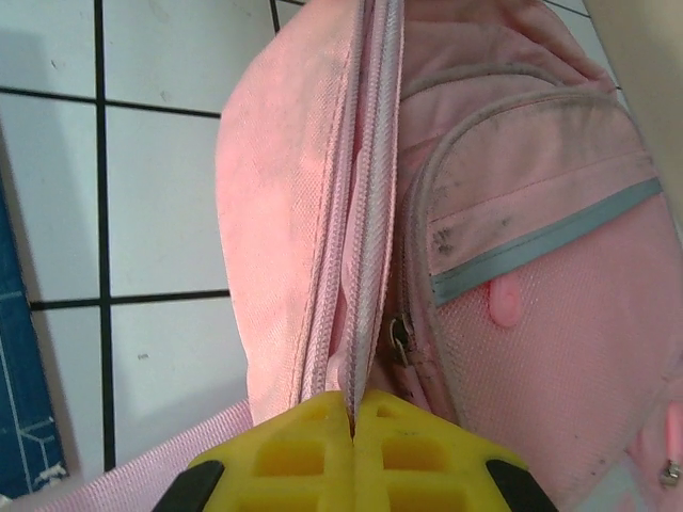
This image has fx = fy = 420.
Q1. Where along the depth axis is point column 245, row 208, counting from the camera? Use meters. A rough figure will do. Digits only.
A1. 0.14

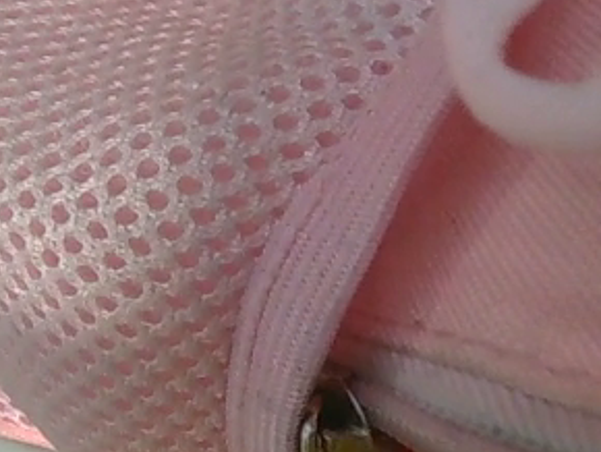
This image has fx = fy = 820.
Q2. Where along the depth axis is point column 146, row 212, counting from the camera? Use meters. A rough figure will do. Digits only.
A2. 0.09

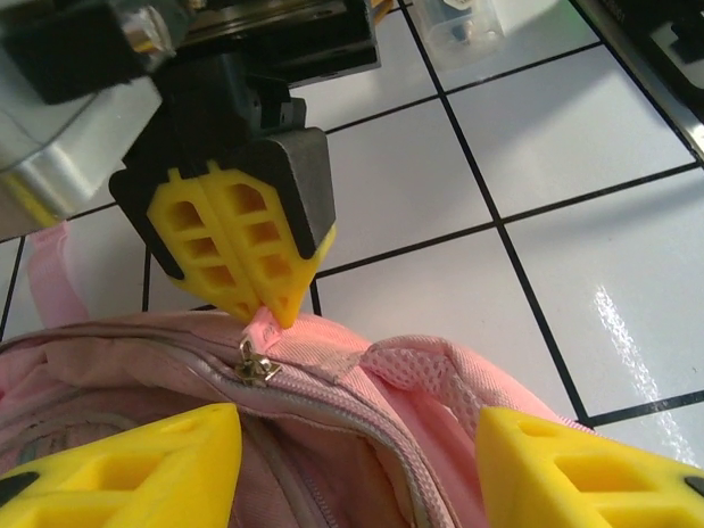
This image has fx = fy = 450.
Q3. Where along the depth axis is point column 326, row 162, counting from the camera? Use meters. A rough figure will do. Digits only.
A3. 0.15

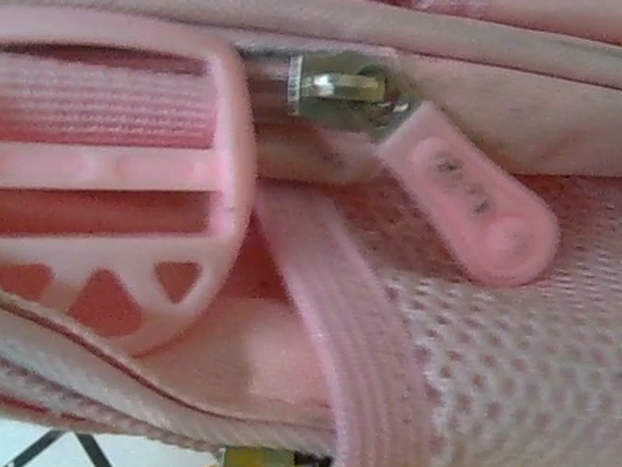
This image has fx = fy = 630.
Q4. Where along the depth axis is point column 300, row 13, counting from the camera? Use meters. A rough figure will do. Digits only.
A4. 0.07

